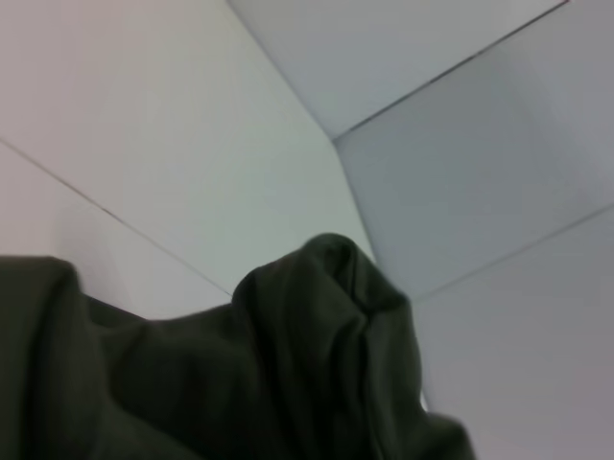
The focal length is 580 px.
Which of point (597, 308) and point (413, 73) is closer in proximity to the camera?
point (597, 308)

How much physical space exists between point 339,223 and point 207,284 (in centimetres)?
45.0

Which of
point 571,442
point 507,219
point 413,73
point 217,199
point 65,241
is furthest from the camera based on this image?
point 413,73

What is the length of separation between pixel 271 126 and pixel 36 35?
1.359ft

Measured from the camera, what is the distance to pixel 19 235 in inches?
10.32

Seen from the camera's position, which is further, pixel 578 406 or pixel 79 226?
pixel 578 406

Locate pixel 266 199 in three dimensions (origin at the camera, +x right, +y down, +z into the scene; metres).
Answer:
(-0.035, -0.035, 0.593)

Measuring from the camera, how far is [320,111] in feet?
3.365

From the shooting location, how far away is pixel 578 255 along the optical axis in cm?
77.0

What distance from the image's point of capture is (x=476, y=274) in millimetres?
832

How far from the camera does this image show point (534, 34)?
948mm

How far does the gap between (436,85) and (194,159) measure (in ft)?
2.118

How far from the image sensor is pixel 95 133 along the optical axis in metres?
0.362

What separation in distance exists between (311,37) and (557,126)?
392 millimetres

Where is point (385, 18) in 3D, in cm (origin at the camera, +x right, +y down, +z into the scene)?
(13.1, -33.5, 91.3)

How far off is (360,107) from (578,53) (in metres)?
0.350

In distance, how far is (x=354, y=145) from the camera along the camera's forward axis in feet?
3.436

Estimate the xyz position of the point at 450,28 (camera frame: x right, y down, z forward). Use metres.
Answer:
(0.241, -0.332, 0.949)

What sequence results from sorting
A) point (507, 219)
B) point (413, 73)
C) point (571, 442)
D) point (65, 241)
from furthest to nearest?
1. point (413, 73)
2. point (507, 219)
3. point (571, 442)
4. point (65, 241)

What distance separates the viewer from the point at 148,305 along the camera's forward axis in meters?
0.323

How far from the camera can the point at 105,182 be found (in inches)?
13.55

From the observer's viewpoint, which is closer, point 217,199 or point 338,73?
point 217,199

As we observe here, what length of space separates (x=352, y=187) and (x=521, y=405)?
447 millimetres
